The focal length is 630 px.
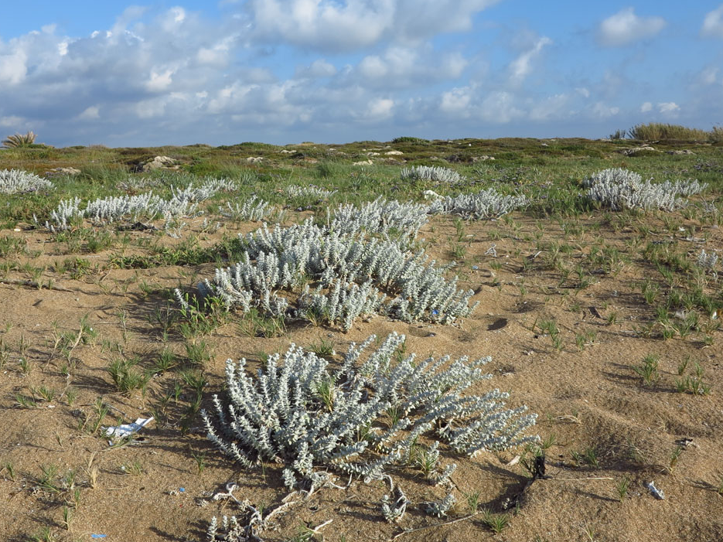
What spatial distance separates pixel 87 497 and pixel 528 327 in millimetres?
3107

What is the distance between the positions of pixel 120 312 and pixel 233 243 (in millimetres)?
1635

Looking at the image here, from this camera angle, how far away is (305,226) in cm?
553

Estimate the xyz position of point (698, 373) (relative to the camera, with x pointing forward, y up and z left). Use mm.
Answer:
(3923, -602, -1975)

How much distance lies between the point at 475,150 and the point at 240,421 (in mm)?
29561

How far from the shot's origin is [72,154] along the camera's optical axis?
27983 millimetres

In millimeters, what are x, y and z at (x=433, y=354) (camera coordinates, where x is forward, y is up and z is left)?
(3997, -515, -438)

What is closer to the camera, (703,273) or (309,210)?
(703,273)

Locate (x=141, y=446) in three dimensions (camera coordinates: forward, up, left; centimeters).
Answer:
(301, -85, 107)

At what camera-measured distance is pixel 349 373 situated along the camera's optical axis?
3.42 meters

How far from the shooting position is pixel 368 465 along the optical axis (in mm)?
2901

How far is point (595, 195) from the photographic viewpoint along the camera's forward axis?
8372 millimetres

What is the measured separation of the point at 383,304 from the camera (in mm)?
4774

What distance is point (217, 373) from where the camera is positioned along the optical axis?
3626 millimetres

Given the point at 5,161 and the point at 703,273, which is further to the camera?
the point at 5,161

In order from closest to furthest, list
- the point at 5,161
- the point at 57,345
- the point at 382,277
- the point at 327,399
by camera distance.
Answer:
the point at 327,399, the point at 57,345, the point at 382,277, the point at 5,161

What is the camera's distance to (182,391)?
3.47 meters

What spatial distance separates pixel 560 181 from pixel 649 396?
8.35 m

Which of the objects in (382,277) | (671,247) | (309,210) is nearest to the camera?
(382,277)

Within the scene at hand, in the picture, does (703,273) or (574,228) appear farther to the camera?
(574,228)

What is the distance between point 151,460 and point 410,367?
1.35 metres

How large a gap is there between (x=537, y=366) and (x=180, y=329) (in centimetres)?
230

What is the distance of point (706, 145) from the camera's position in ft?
100
